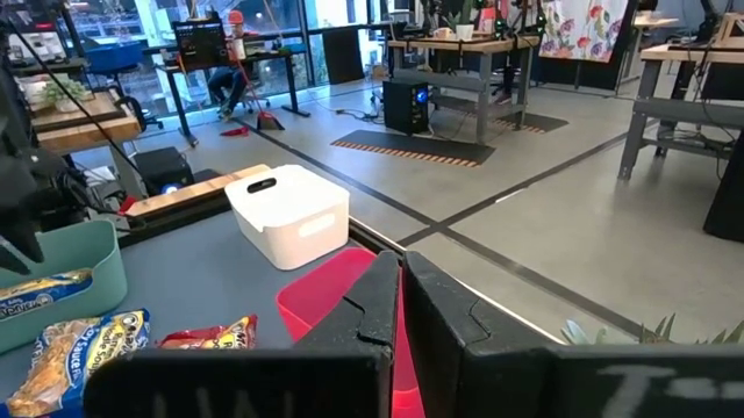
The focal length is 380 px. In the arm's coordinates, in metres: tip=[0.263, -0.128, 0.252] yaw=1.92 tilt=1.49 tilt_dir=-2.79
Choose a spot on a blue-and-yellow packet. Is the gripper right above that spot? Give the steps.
Blue-and-yellow packet: pixel (78, 343)
Where the gripper would land: below the image
Error right in the image ≈ -0.334 m
Error up in the image ≈ 0.206 m
Image right, in the arm's axes = (cos(yaw), sin(yaw)) = (cos(1.92), sin(1.92)) = (-0.342, 0.940)
Image up, in the arm's axes = (-sin(yaw), cos(yaw)) = (-0.940, -0.342)
Move = error right * image right + error up * image up = -0.334 * (-0.342, 0.940) + 0.206 * (-0.940, -0.342) = (-0.079, -0.384) m
Goal = tip + move = (0.263, -0.128) + (-0.079, -0.384) = (0.184, -0.512) m
Length of the move = sqrt((-0.079)^2 + (-0.384)^2) = 0.392 m
Lined up (within 0.02 m)? 0.392 >= 0.02, so no
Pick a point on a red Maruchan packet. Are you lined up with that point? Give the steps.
Red Maruchan packet: pixel (236, 336)
Where the gripper would land: below the image
Error right in the image ≈ -0.166 m
Error up in the image ≈ 0.211 m
Image right, in the arm's axes = (cos(yaw), sin(yaw)) = (cos(1.92), sin(1.92)) = (-0.342, 0.940)
Image up, in the arm's axes = (-sin(yaw), cos(yaw)) = (-0.940, -0.342)
Move = error right * image right + error up * image up = -0.166 * (-0.342, 0.940) + 0.211 * (-0.940, -0.342) = (-0.142, -0.228) m
Goal = tip + move = (0.263, -0.128) + (-0.142, -0.228) = (0.121, -0.356) m
Length of the move = sqrt((-0.142)^2 + (-0.228)^2) = 0.269 m
Lined up (within 0.02 m)? 0.269 >= 0.02, so no
